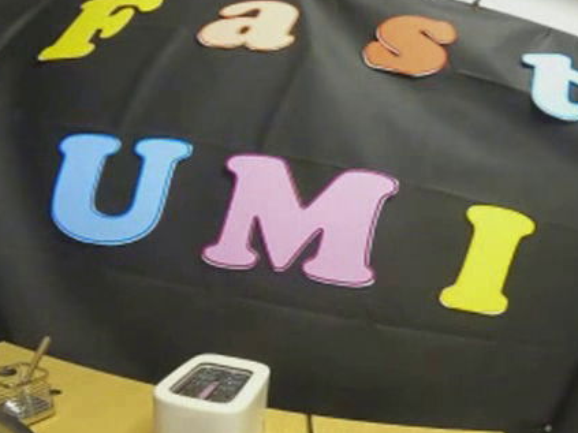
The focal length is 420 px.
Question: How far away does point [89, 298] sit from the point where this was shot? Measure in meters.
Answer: About 0.853 m

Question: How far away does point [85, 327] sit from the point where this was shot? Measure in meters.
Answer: About 0.853 m

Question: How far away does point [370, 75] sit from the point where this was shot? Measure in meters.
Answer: About 0.799 m

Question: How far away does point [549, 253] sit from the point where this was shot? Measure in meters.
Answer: About 0.734 m

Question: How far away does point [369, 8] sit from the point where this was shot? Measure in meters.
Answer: About 0.810 m

